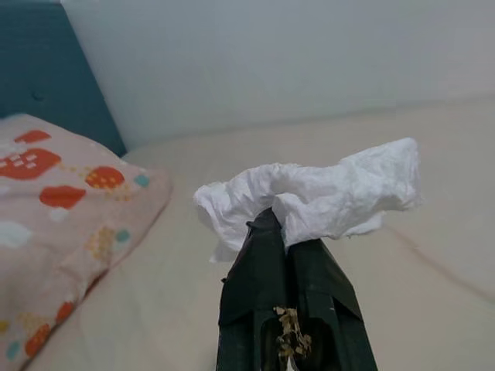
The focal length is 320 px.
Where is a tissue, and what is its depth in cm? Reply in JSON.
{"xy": [326, 194], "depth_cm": 8.6}
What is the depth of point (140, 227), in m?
0.572
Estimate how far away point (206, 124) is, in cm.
93.9
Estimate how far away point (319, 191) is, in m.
0.087
